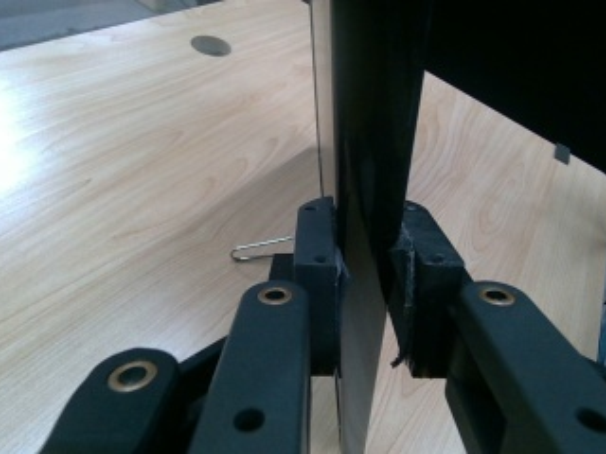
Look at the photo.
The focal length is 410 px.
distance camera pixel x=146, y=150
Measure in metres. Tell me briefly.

From the viewpoint of this photo, pixel x=146, y=150 is 0.363 metres away.

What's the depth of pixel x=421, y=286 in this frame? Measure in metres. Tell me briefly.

Relative to the camera, pixel x=421, y=286 sits at a depth of 0.079 metres.

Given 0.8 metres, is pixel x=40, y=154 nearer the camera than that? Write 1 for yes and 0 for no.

1

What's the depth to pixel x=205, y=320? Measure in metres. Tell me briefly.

Relative to the camera, pixel x=205, y=320 sits at a depth of 0.275 metres.

